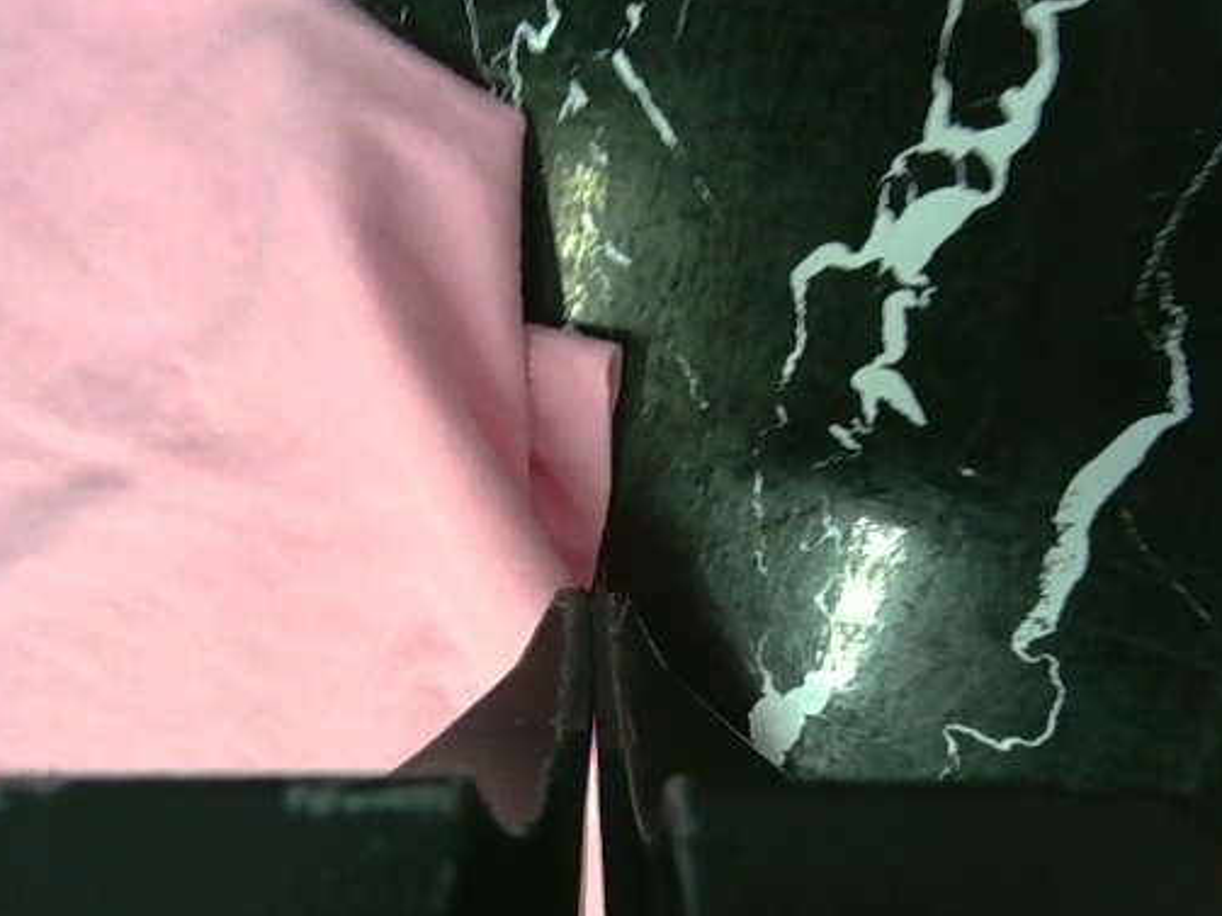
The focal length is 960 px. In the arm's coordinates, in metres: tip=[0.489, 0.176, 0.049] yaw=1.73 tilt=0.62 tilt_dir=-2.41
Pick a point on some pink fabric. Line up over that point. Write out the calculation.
Pink fabric: at (207, 470)
Going straight down, the gripper lands at: (665, 522)
Error right in the picture: about -0.108 m
Error up in the picture: about -0.002 m
Picture right, in the arm's axes = (cos(yaw), sin(yaw)) = (cos(1.73), sin(1.73)) = (-0.159, 0.987)
Picture up, in the arm's axes = (-sin(yaw), cos(yaw)) = (-0.987, -0.159)
Move = error right * picture right + error up * picture up = -0.108 * (-0.159, 0.987) + (-0.002) * (-0.987, -0.159) = (0.019, -0.106) m
New position = tip + move = (0.489, 0.176) + (0.019, -0.106) = (0.508, 0.070) m
Distance to move = sqrt(0.019^2 + (-0.106)^2) = 0.108 m
Lined up before the move (within 0.02 m)? 0.108 >= 0.02, so no
